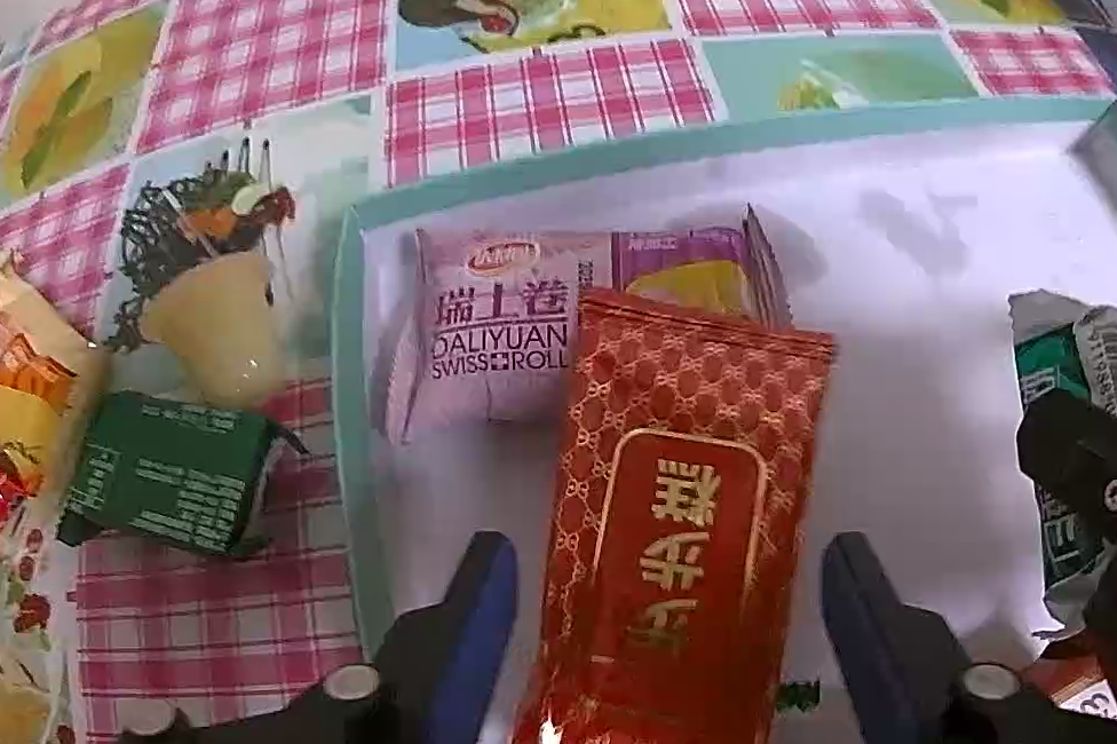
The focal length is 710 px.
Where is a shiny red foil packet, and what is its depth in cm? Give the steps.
Location: (696, 416)
Opposite edges: (550, 536), (790, 589)
Size in the image = √((790 − 550)² + (589 − 536)²) = 246 px
True size ≈ 5.0 cm
Depth = focal length × true size / size in the image = 710 × 5.0 / 246 = 14.4 cm
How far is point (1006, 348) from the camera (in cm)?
20.5
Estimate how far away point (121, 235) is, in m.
0.213
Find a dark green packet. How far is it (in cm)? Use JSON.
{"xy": [174, 473], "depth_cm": 15.4}
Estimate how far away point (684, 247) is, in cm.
17.4
